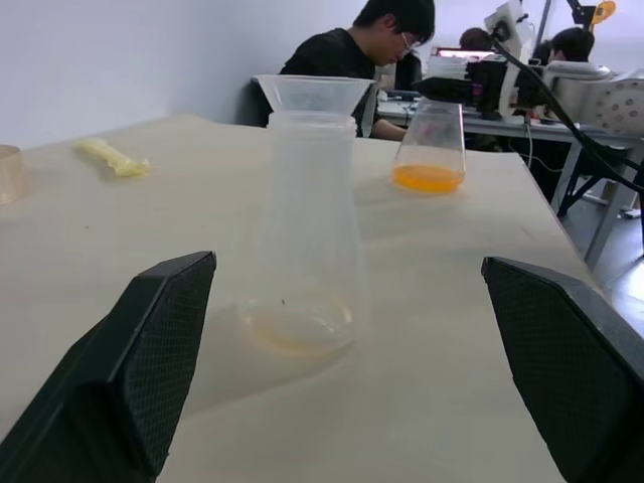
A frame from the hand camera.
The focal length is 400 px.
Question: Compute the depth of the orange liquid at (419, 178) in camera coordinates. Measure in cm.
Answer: That's 49.5 cm.

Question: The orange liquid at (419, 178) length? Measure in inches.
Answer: My estimate is 3.3 in.

